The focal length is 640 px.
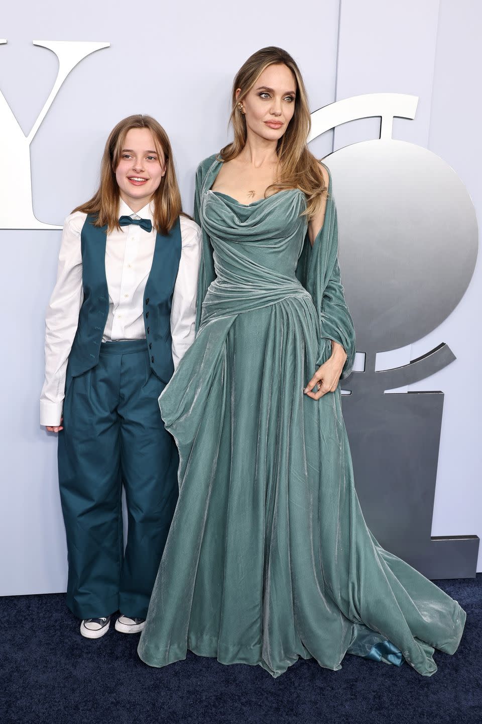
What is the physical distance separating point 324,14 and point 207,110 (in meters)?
0.45

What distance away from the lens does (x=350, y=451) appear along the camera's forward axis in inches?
80.7

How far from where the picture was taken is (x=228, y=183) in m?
1.79

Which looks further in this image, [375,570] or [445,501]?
[445,501]

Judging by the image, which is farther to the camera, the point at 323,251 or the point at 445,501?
the point at 445,501

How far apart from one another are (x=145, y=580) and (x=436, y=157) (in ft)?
5.27

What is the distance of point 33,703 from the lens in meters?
1.70

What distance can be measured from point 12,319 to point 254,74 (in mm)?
1034

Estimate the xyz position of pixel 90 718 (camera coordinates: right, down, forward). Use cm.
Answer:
(-39, 92, 165)

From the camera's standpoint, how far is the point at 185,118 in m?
1.94

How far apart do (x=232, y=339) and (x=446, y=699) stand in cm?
114

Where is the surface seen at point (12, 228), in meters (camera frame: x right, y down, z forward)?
(-0.70, -0.41, 1.95)

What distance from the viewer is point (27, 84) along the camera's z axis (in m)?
1.87

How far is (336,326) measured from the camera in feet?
5.96

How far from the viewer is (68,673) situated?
1812 millimetres

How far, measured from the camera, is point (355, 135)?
2.00m

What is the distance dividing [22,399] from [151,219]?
726 millimetres

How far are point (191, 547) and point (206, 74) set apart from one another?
1383 mm

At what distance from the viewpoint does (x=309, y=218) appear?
1774 mm

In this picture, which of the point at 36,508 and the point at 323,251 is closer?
the point at 323,251

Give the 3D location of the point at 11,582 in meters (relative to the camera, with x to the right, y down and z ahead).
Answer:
(-0.78, 0.75, 2.18)
